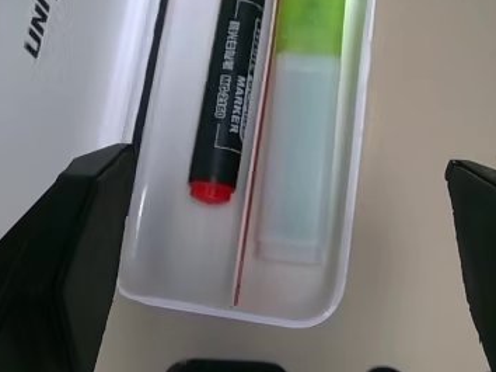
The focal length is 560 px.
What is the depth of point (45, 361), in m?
0.082
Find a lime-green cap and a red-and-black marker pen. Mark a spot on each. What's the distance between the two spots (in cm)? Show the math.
Lime-green cap: at (311, 0), depth ≈ 21.9 cm
Red-and-black marker pen: at (220, 127), depth ≈ 20.7 cm
Difference in the image plane ≈ 6.1 cm
Depth difference = 21.9 − 20.7 = 1.2 cm
Total distance = √(difference in the image plane² + depth difference²) = √(6.1² + 1.2²) = 6.2 cm
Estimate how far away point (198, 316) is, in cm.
20.4
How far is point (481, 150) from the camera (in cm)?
20.9
